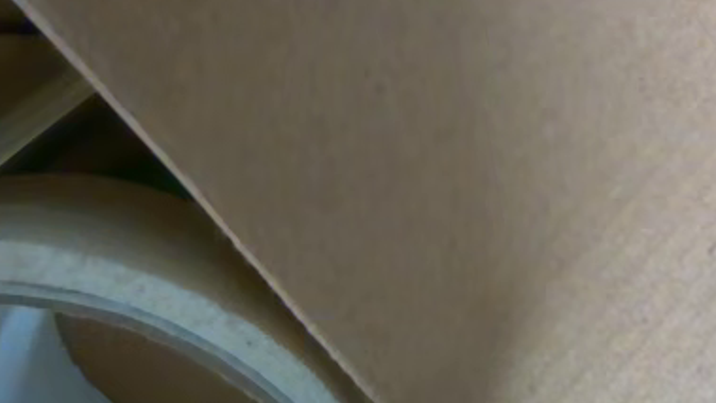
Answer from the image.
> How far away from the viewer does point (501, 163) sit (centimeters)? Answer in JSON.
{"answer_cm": 7.2}
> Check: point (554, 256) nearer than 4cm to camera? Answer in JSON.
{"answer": false}
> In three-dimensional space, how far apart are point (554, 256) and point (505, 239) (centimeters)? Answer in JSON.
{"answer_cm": 0.7}
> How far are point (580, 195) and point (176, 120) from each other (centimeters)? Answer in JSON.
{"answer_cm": 4.8}
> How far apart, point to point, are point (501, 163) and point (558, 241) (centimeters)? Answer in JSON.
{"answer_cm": 1.2}
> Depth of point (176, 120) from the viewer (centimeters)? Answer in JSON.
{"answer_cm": 6.5}
